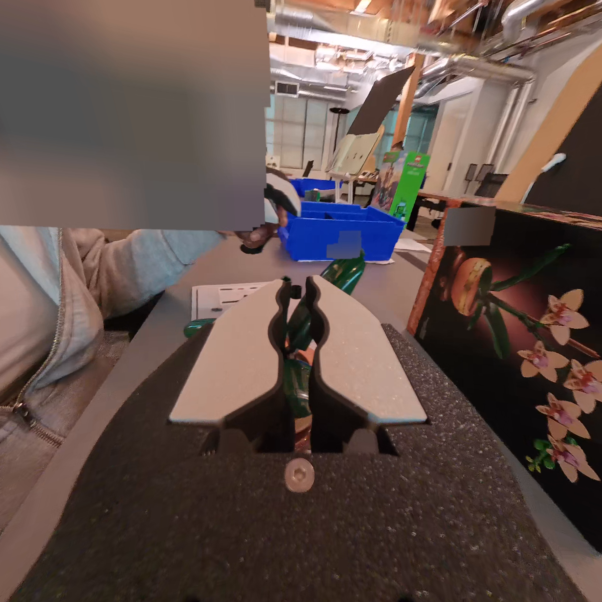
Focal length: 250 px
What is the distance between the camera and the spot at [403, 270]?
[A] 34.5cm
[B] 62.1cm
[B]
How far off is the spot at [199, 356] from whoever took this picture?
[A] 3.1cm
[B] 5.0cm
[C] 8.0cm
[C]
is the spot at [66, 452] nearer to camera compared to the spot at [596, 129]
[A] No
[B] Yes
[B]
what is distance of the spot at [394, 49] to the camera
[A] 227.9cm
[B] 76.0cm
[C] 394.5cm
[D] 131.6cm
[C]
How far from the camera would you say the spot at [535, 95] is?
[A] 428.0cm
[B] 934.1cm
[A]
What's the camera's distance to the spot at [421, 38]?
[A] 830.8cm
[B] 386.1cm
[B]
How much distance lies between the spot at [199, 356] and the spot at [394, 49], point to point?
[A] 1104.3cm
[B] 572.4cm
[B]
